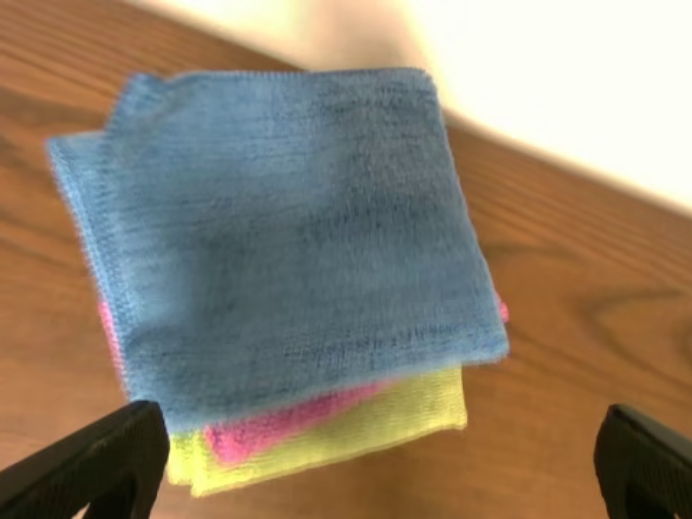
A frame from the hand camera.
required vertical TCP shift to the blue cloth at x=260, y=188, wrist frame:
Up: 1.4 cm
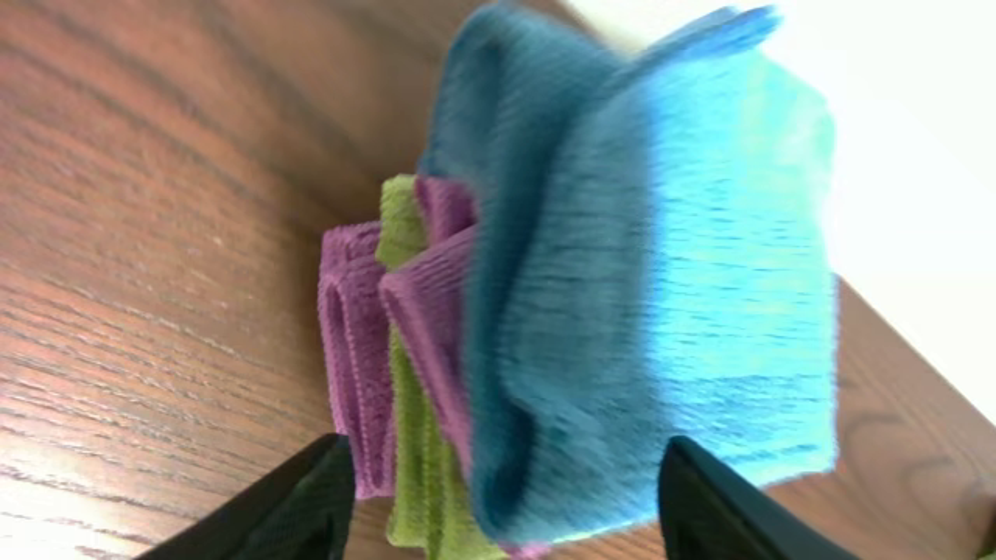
required vertical TCP shift to the blue cloth at x=655, y=266, wrist frame:
Up: 2.6 cm
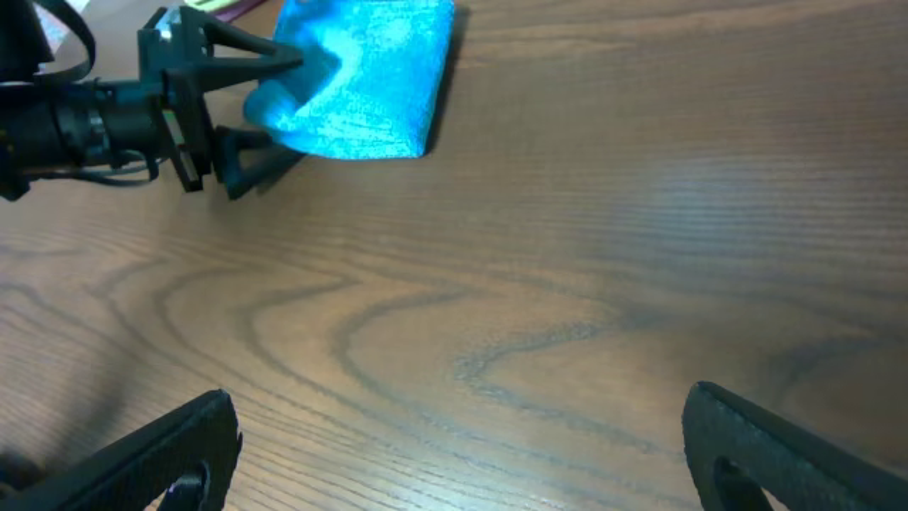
required vertical TCP shift to the blue cloth at x=345, y=108, wrist frame:
Up: 2.9 cm
